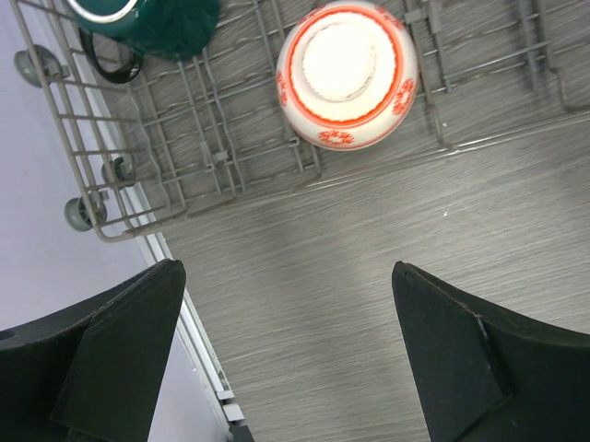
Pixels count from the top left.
How far apart are the dark green mug at [147, 18] and the surface at [442, 301] in real space, point to point in mm?
=> The distance is about 261mm.
When you look at this photo, can you tell me which of the two, the dark green mug at [147, 18] or the surface at [367, 304], is positioned farther away from the camera that took it?
=> That would be the surface at [367, 304].
how far between the surface at [185, 408] and the surface at [413, 367]
(in mm)
=> It comes to 376mm.
Depth-wise, the surface at [535, 52] or the surface at [185, 408]: which comes first?
=> I'd say the surface at [535, 52].
What's the distance from my viewpoint to the surface at [253, 70] in mm?
=> The camera is 317mm from the surface at [253, 70].
